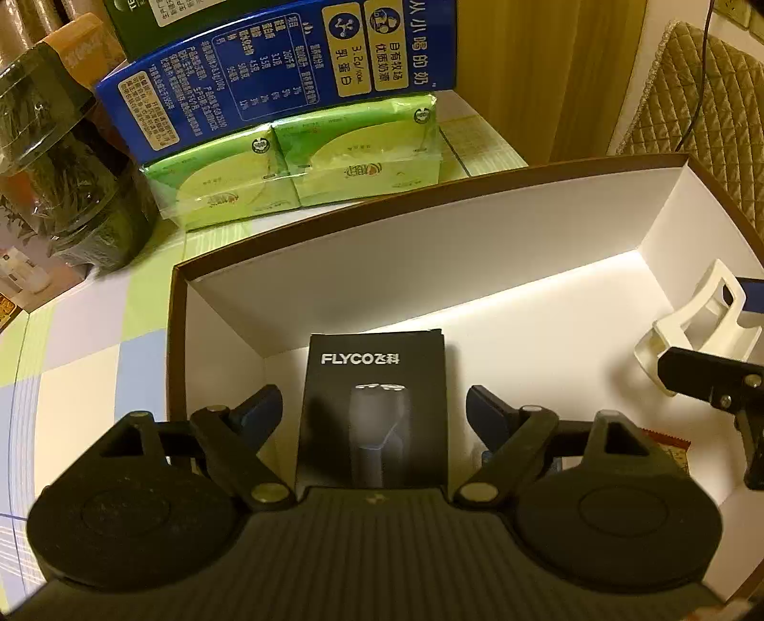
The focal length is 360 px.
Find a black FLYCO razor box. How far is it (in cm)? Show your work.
Position in the image: (375, 419)
Opposite edges: (302, 411), (446, 408)
Apparent size = √((446 - 302)² + (411 - 408)²) = 144 px
True size ≈ 7.7 cm
Depth = focal length · true size / apparent size = 360 · 7.7 / 144 = 19.2 cm
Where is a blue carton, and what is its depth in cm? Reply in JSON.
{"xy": [301, 57], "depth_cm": 20.5}
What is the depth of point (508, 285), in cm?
24.9
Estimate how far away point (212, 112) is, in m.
0.23
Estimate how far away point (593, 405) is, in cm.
20.6
